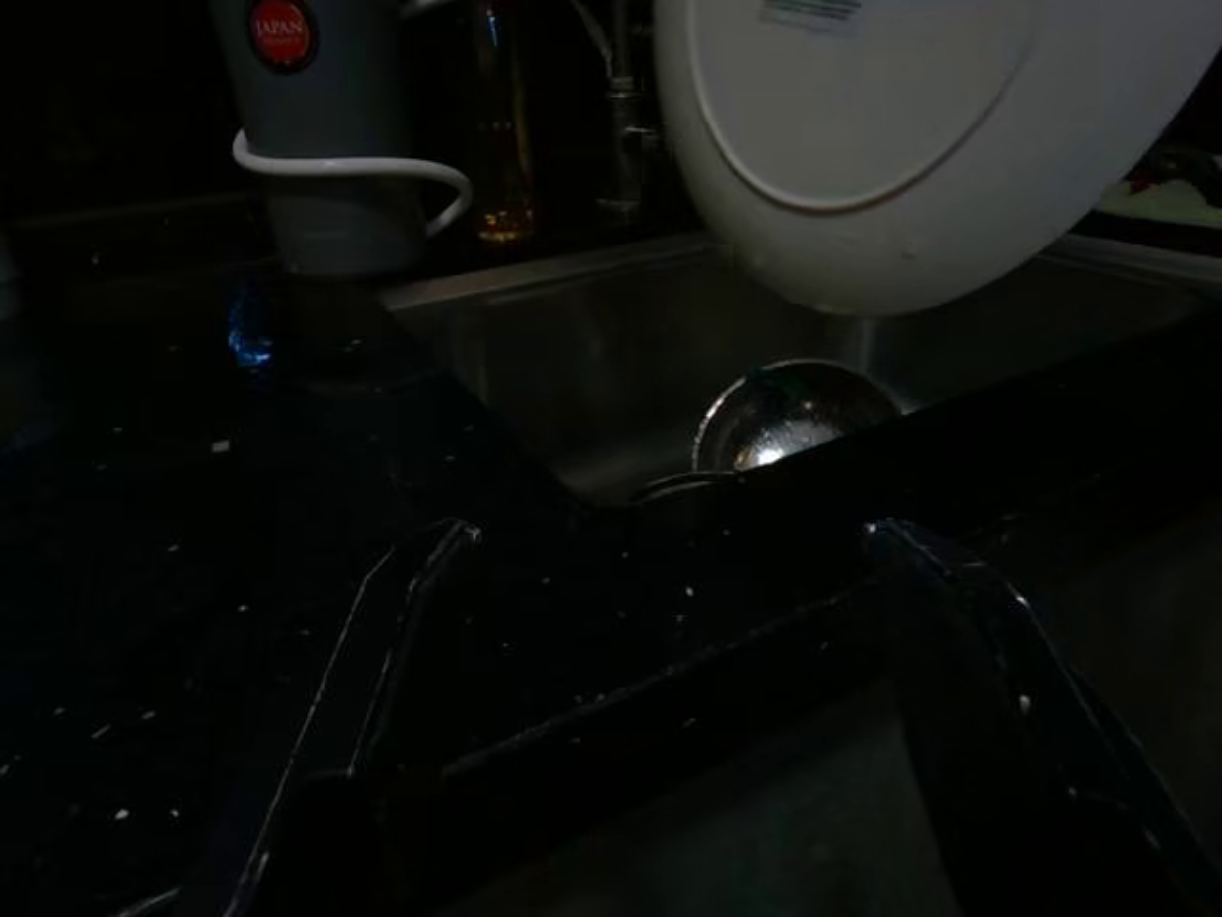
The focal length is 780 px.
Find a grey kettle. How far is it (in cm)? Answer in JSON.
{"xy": [327, 134], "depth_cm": 50.8}
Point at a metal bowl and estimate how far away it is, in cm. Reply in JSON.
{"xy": [787, 419], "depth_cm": 62.2}
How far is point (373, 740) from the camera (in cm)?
6.7
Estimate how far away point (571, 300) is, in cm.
63.3
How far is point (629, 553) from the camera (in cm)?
22.7
